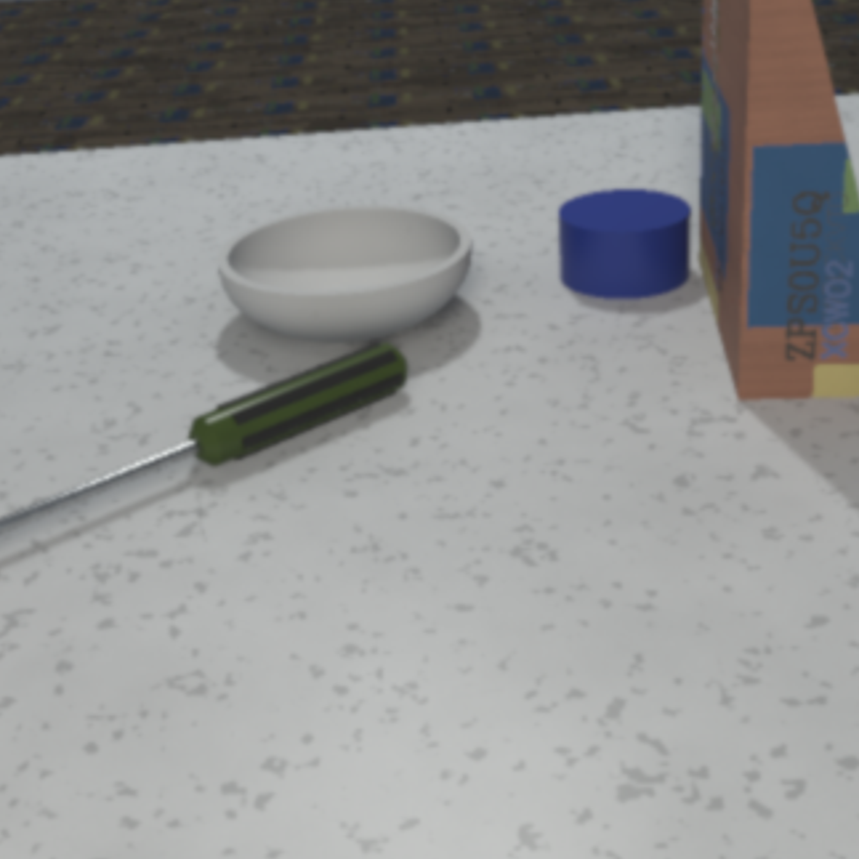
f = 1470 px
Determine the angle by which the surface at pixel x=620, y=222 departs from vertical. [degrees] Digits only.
88

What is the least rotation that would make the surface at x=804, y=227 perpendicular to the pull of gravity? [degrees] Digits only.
90

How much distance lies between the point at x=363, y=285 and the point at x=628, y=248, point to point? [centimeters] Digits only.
9.3

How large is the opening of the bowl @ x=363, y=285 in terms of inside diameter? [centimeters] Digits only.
7.6

